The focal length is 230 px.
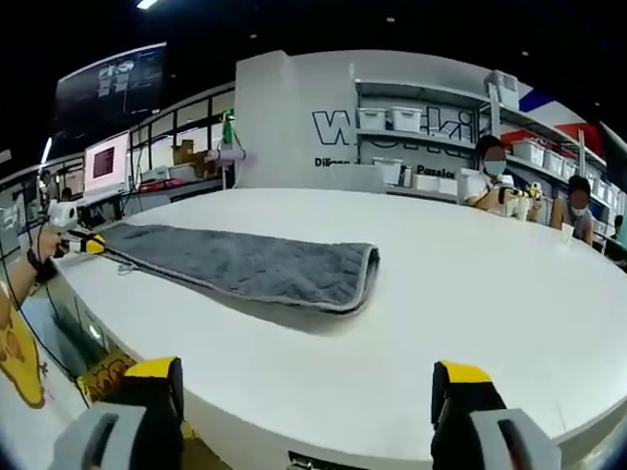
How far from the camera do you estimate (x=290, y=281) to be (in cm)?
25.2

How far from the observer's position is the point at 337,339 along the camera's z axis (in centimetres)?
19.0

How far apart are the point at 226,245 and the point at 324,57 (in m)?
3.15

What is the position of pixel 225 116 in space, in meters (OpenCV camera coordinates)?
(-1.130, -1.573, 2.549)

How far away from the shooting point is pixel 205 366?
0.15 meters

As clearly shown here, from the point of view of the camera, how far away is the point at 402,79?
88.24 inches

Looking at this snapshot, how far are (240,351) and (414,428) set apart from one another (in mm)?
151

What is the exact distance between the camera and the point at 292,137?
110.73 inches

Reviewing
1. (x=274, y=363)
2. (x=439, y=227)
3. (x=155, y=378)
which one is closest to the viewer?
(x=155, y=378)

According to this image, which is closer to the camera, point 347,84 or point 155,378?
point 155,378

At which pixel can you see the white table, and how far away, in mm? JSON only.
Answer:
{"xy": [483, 299], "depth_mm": 235}

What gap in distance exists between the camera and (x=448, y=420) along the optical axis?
5.3 centimetres

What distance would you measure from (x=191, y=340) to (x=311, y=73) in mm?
3225

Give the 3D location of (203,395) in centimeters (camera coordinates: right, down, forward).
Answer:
(-8.0, 11.4, 12.1)

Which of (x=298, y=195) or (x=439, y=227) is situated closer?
(x=439, y=227)

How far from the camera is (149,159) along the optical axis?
418.9 cm

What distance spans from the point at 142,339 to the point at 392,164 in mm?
2434

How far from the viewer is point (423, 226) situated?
23.01 inches
